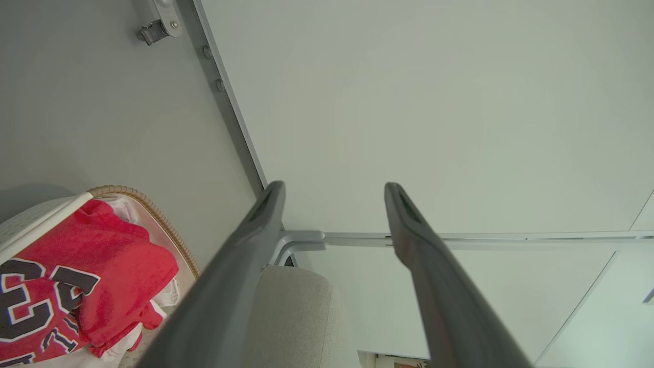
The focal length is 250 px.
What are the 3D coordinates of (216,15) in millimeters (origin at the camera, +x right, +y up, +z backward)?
(-257, 373, -566)

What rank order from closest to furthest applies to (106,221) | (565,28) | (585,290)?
1. (106,221)
2. (565,28)
3. (585,290)

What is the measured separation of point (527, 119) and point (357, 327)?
1.23 m

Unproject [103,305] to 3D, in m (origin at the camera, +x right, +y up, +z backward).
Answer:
(-0.262, -0.153, -0.277)

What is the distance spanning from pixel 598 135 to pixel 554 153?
0.10 meters

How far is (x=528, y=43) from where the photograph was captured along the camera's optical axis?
0.49m

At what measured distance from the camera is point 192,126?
0.63m

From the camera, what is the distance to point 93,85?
0.41 m

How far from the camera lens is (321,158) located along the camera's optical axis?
2.445 ft

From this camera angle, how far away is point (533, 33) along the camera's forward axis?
0.48 meters

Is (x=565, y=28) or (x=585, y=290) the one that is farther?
(x=585, y=290)

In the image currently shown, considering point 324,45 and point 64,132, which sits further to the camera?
point 324,45

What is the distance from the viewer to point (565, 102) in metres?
0.54

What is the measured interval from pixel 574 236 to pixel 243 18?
44.42 inches

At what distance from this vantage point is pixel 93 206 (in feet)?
1.01

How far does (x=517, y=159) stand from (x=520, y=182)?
78 millimetres

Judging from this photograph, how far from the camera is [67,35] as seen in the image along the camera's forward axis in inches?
14.49

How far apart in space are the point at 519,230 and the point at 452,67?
579mm

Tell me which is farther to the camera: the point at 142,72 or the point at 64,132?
the point at 142,72

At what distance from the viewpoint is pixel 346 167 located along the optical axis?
0.75 m

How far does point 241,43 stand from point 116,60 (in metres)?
0.26

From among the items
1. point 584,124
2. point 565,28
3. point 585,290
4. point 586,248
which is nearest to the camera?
point 565,28

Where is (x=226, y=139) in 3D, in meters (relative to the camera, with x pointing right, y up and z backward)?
(-0.310, 0.110, -0.763)
